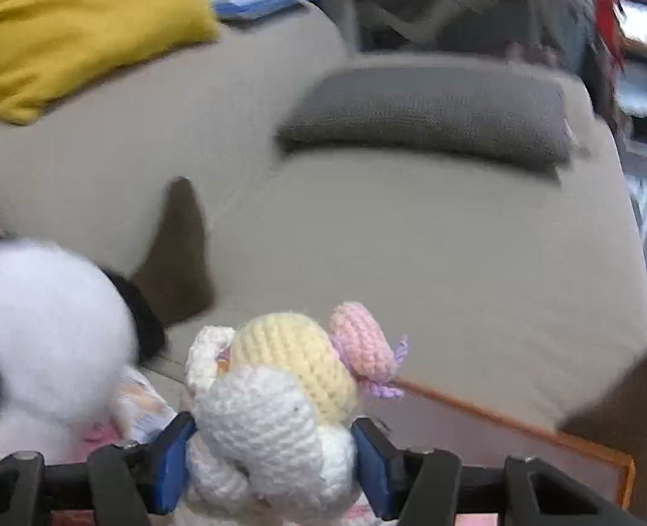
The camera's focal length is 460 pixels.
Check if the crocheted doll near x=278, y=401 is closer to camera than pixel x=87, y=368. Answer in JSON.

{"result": true}

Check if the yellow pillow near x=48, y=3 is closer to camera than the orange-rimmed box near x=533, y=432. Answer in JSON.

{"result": false}

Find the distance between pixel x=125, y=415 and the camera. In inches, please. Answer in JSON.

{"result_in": 14.1}

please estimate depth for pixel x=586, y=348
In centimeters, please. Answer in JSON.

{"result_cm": 43.3}

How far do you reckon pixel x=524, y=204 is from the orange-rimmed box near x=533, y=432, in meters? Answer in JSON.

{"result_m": 0.457}

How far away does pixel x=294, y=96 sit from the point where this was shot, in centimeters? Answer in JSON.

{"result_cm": 87.7}

